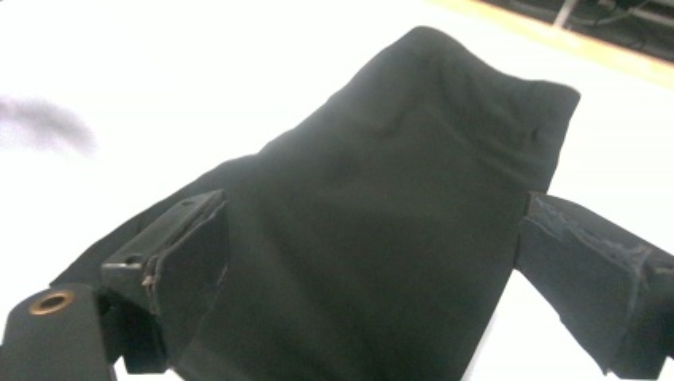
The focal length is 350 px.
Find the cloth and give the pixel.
x=374, y=238

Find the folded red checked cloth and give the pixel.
no folded red checked cloth in view

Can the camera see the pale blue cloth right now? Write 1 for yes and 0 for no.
0

